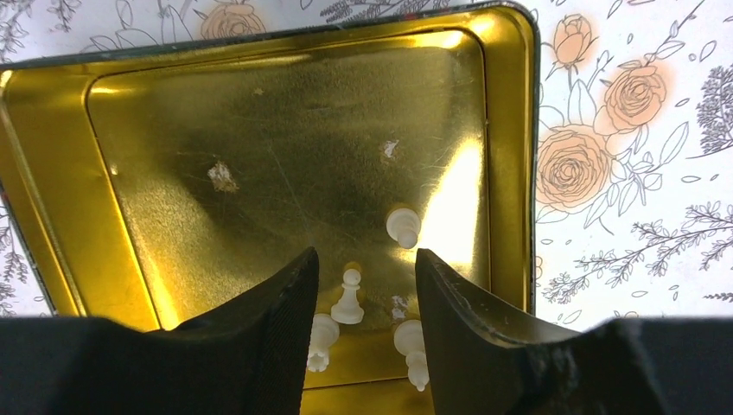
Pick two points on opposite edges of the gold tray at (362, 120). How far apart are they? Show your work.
Physical size ~ 16.8 cm
Opposite edges: (28, 244), (533, 179)
Size in the image = sqrt((533 - 28)**2 + (244 - 179)**2) = 509 px
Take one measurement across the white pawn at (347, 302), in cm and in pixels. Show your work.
Physical size ~ 2.5 cm
Opposite edges: (347, 270), (347, 323)
Size in the image = 323 - 270 = 53 px
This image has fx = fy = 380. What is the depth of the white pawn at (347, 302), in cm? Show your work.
Distance = focal length * physical size / size in the image = 380 * 2.5 / 53 = 17.9 cm
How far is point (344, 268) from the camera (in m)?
0.182
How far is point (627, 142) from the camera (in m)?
0.170
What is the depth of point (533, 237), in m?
0.125
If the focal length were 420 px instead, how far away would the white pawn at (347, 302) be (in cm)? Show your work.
Distance = focal length * physical size / size in the image = 420 * 2.5 / 53 = 19.8 cm
